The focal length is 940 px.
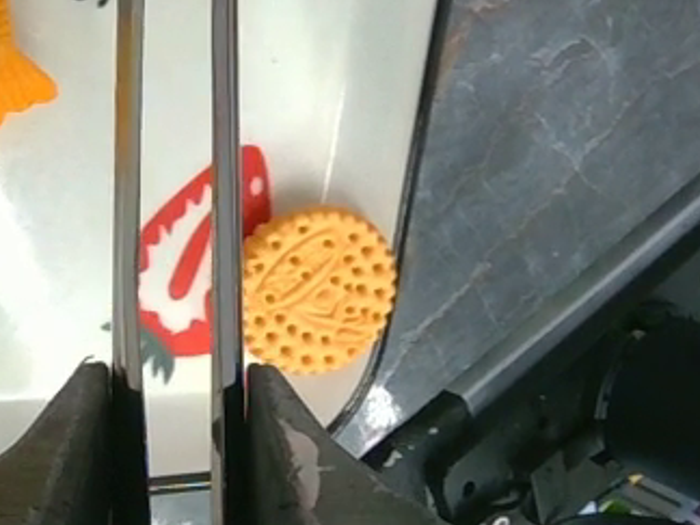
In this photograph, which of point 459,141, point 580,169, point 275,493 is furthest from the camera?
point 580,169

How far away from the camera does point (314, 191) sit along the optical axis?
0.27 meters

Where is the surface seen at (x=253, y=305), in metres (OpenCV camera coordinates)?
(-0.027, 0.012, 0.251)

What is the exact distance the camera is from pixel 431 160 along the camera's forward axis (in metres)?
0.30

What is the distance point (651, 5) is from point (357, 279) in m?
0.17

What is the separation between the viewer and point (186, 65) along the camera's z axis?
23.5 cm

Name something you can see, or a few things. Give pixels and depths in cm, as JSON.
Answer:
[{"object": "round orange biscuit", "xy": [318, 290], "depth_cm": 25.8}]

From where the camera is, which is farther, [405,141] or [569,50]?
[569,50]

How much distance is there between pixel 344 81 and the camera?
26.8cm

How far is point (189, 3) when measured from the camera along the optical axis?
0.23 meters

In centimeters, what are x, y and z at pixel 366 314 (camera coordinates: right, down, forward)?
(0.3, 1.5, 26.7)

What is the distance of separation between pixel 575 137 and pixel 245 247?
0.483 feet

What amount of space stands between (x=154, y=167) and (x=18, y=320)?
52 millimetres

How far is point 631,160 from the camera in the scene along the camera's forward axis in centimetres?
37.0

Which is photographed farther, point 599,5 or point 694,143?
point 694,143

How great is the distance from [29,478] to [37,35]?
14.2cm

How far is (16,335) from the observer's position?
221 millimetres

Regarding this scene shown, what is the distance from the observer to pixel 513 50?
12.40 inches
